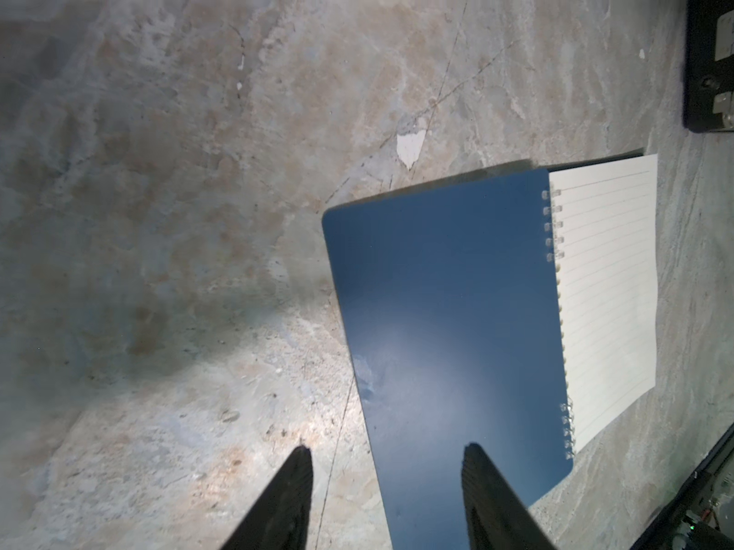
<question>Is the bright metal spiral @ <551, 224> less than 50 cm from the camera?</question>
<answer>yep</answer>
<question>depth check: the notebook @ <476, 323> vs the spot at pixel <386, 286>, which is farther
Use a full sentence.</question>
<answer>Between the spot at pixel <386, 286> and the notebook @ <476, 323>, the one that lies farther from the camera is the notebook @ <476, 323>.</answer>
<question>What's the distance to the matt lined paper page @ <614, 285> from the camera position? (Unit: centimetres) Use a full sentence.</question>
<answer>From the lens, the matt lined paper page @ <614, 285> is about 25.0 cm away.</answer>
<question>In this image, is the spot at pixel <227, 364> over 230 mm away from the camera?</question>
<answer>nope</answer>
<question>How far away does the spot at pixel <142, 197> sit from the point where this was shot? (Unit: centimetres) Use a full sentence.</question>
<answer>The z-distance from the camera to the spot at pixel <142, 197> is 11.7 cm.</answer>
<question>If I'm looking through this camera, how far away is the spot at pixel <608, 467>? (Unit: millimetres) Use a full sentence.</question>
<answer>In camera coordinates, the spot at pixel <608, 467> has a depth of 273 mm.</answer>
